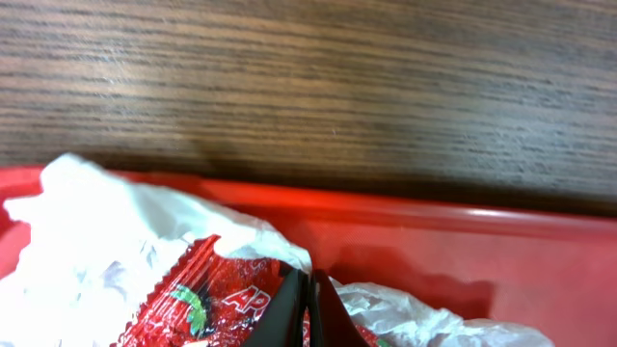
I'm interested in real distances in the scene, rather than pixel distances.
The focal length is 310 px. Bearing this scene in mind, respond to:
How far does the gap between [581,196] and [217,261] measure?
0.395 feet

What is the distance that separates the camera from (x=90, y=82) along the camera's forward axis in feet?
0.25

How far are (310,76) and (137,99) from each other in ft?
0.15

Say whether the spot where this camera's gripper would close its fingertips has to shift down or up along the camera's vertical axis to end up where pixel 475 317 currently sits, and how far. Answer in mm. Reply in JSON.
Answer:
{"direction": "down", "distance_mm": 18}

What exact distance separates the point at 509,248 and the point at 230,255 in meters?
0.09

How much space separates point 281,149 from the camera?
0.287 feet

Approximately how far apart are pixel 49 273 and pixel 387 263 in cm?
9.5

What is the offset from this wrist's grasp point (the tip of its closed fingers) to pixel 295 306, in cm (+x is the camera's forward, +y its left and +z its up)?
(-2.7, 0.2, 0.5)

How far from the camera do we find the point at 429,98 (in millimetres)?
88

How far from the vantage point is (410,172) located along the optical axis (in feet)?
0.31

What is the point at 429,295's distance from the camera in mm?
106

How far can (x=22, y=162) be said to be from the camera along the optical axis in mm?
81

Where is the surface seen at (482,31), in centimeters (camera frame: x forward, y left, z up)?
(8.3, -4.7, 3.8)

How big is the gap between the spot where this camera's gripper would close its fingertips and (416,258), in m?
0.04

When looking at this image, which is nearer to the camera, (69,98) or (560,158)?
(69,98)

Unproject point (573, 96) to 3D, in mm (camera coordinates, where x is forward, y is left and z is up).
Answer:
(93, -79, 23)

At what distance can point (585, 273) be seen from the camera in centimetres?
11.3

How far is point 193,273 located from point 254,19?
68 millimetres

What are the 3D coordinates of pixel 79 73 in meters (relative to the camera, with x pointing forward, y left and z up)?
(0.075, 0.056, 0.024)

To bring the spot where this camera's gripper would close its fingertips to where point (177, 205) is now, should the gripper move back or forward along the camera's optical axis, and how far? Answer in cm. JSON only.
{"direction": "back", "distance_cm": 1.9}

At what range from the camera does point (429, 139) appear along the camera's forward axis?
92mm

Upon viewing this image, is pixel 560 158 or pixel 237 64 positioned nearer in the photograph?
pixel 237 64

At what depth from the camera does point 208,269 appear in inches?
3.41
